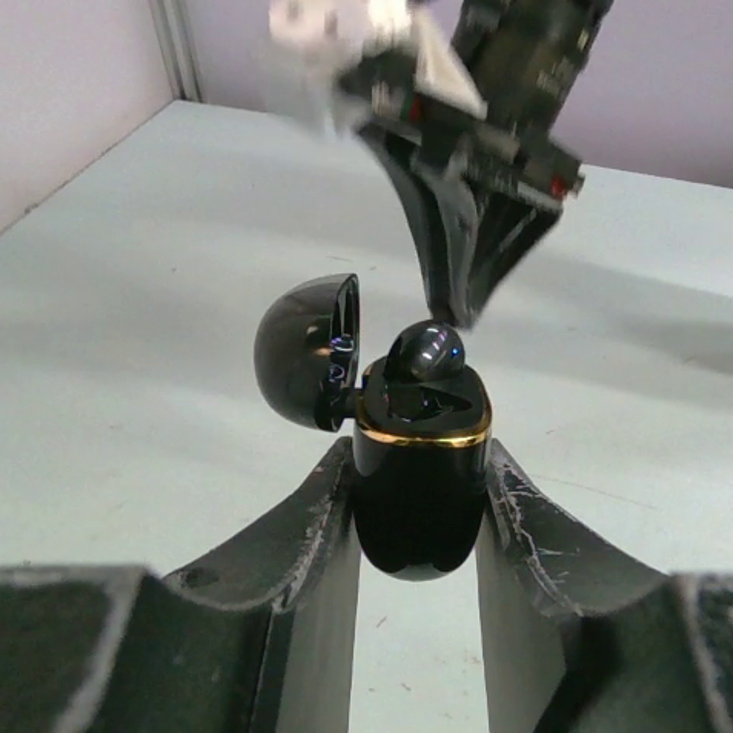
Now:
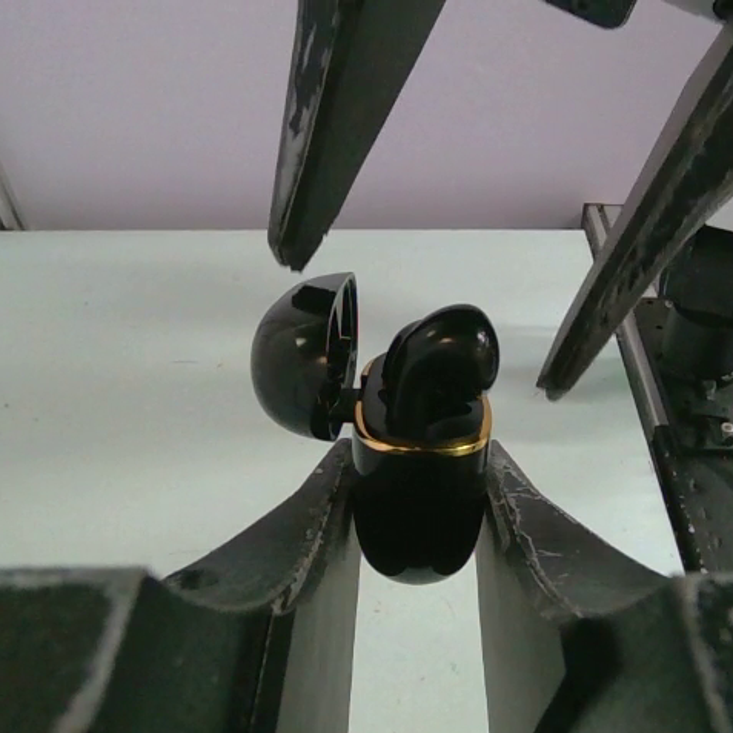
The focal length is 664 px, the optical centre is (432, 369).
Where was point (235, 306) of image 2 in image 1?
[394, 212]
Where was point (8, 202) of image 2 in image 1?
[191, 68]
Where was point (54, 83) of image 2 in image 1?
out of view
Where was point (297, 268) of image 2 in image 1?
moved
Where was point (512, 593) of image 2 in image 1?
on the gripper
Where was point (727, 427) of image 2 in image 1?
out of view
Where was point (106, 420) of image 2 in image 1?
[261, 301]
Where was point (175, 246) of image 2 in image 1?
[343, 142]
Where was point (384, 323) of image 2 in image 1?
[540, 256]
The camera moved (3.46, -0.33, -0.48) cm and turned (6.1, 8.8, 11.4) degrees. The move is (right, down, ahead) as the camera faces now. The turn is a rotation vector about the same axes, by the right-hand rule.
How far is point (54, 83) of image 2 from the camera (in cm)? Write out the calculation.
Match in image 1: out of view, so can't triangulate
Depth by eye: about 72.9 cm
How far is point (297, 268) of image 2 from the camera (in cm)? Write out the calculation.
Match in image 1: it moved, so can't triangulate
Depth by eye: about 12.7 cm
